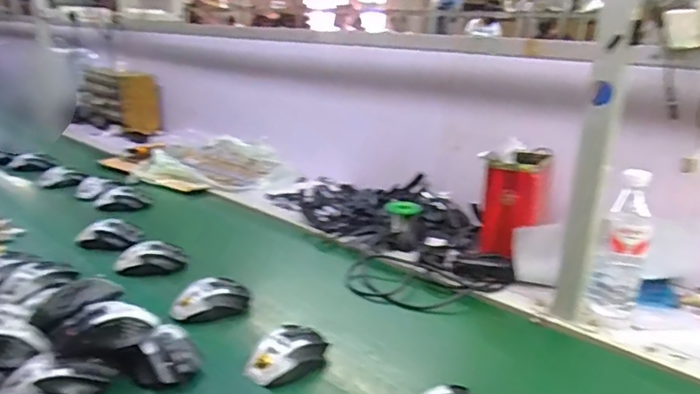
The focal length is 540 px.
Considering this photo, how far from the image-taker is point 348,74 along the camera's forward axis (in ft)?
5.217

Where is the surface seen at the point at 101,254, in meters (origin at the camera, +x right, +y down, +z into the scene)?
(-0.462, 0.107, 1.006)

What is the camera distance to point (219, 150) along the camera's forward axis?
157.2 centimetres

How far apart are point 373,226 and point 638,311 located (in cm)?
48.4

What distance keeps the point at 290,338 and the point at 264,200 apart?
24.92 inches

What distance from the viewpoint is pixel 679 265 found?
908 millimetres

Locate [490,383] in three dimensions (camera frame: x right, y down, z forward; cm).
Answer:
(23.4, 31.1, 89.7)

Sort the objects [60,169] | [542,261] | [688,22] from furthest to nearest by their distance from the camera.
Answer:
[60,169] → [542,261] → [688,22]

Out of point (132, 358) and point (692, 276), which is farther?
point (692, 276)

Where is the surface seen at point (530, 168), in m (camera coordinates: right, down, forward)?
(0.304, -0.049, 0.909)

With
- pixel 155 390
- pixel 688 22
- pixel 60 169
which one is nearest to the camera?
pixel 155 390

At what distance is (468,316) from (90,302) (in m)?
0.562

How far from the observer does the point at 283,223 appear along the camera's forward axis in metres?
1.168

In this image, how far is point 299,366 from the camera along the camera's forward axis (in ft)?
2.186

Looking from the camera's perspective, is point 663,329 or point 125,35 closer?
point 663,329

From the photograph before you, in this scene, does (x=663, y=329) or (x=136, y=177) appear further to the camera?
(x=136, y=177)

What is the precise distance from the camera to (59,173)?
4.349 ft

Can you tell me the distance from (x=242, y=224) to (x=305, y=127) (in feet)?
2.285

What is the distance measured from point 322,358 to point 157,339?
0.675 feet

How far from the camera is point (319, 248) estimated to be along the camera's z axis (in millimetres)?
1064

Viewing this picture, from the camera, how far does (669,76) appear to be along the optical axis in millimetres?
624

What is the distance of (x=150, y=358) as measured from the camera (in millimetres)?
636

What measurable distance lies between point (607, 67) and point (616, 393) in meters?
0.515
